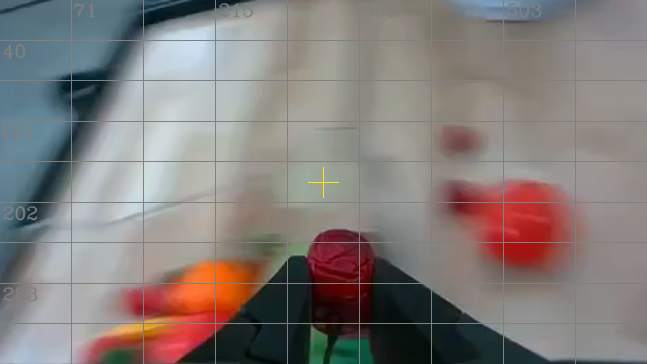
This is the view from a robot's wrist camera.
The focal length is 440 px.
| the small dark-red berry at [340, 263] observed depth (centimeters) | 9.6 |
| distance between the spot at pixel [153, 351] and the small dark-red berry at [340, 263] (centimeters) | 24.0 |
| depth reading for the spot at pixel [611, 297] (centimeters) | 25.6 |
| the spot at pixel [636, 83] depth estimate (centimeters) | 33.6 |
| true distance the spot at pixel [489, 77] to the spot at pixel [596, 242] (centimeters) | 16.6 |
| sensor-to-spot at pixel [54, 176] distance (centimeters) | 45.8 |
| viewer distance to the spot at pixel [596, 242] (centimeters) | 27.7 |
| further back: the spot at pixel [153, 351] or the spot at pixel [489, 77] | spot at pixel [489, 77] |
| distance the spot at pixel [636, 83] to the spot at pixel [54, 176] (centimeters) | 54.5 |
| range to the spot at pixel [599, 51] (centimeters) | 36.4 |
